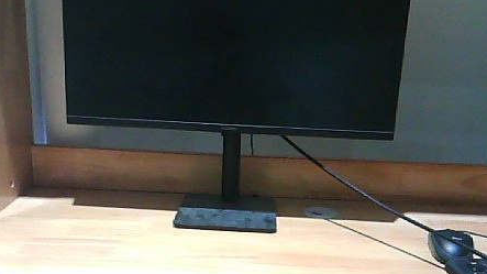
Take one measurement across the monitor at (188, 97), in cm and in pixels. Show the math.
True span ≈ 53.3 cm
Edge pixels: (65, 97), (398, 97)
Span in pixels = 398 - 65 = 333 px
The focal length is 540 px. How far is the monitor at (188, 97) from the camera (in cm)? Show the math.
Distance = focal length * true span / span in pixels = 540 * 53.3 / 333 = 86.4 cm
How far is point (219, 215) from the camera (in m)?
0.933
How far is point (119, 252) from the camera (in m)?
0.773
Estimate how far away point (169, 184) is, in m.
1.063
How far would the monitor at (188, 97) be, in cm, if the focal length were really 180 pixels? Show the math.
Distance = focal length * true span / span in pixels = 180 * 53.3 / 333 = 28.8 cm
